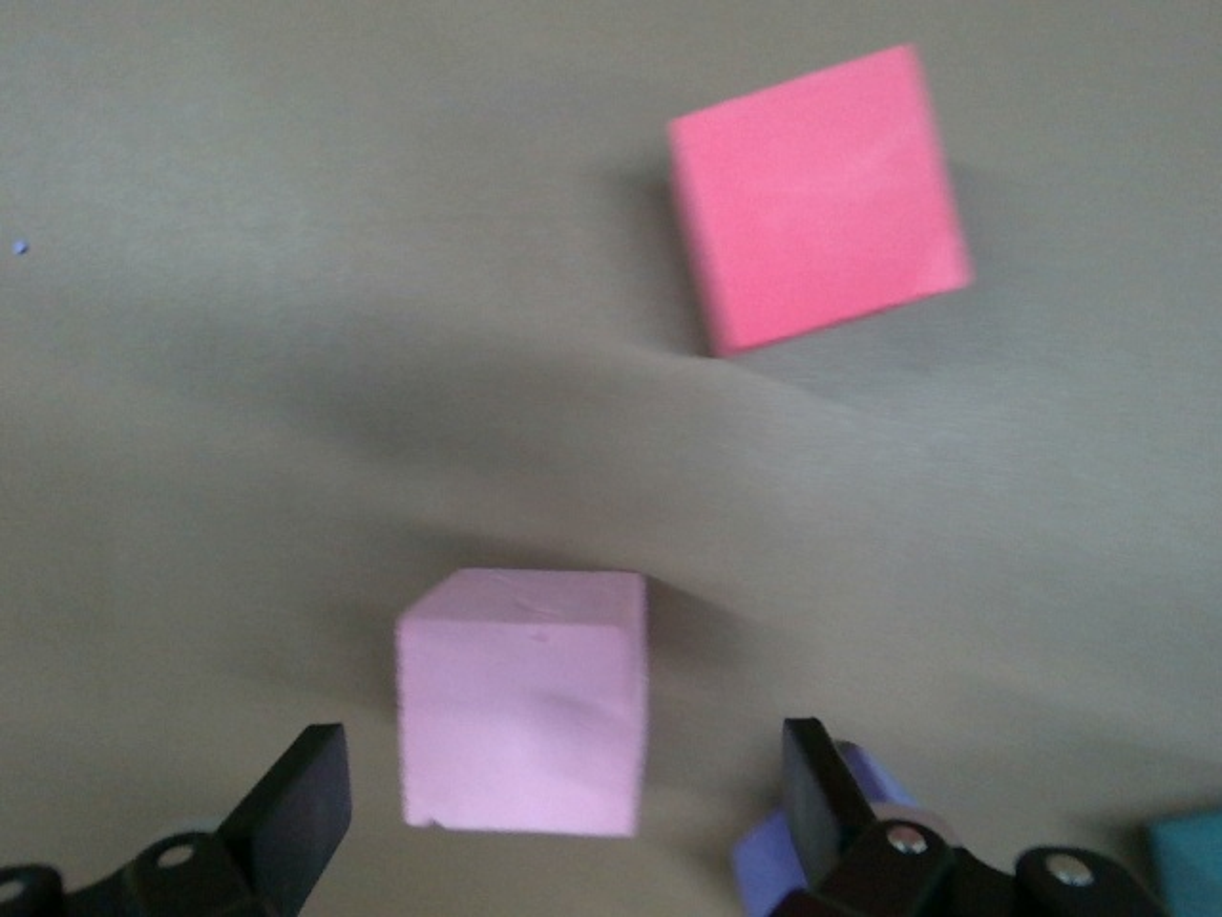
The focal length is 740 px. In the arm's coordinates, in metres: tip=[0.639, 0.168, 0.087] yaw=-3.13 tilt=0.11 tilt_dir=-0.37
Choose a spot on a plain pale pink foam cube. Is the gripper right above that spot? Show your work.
Plain pale pink foam cube: at (524, 673)
Where the gripper would land: (585, 680)
Offset right in the image: about -0.016 m
Offset up in the image: about 0.001 m
Image right, in the arm's axes = (cos(yaw), sin(yaw)) = (cos(-3.13), sin(-3.13)) = (-1.000, -0.012)
Image up, in the arm's axes = (-sin(yaw), cos(yaw)) = (0.012, -1.000)
Move = offset right * image right + offset up * image up = -0.016 * (-1.000, -0.012) + 0.001 * (0.012, -1.000) = (0.016, -0.001) m
Target = tip + move = (0.639, 0.168) + (0.016, -0.001) = (0.655, 0.167) m
Distance to move = sqrt(0.016^2 + (-0.001)^2) = 0.016 m
Lined up (within 0.02 m)? 0.016 < 0.02, so yes
